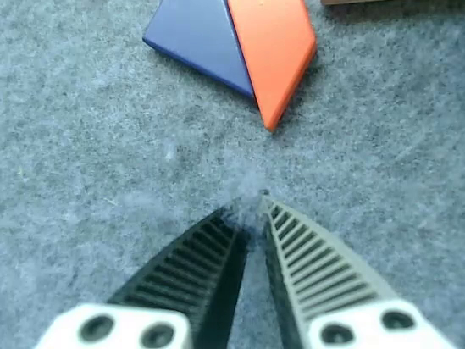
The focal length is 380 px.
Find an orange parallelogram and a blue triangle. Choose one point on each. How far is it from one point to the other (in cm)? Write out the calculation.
Orange parallelogram: pixel (275, 31), depth ≈ 13.2 cm
Blue triangle: pixel (190, 29), depth ≈ 13.7 cm
Difference in the image plane ≈ 3.0 cm
Depth difference = 13.7 − 13.2 = 0.5 cm
Distance = √(difference in the image plane² + depth difference²) = √(3.0² + 0.5²) = 3.0 cm
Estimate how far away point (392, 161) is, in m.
0.13
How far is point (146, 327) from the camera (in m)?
0.07
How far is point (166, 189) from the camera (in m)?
0.14
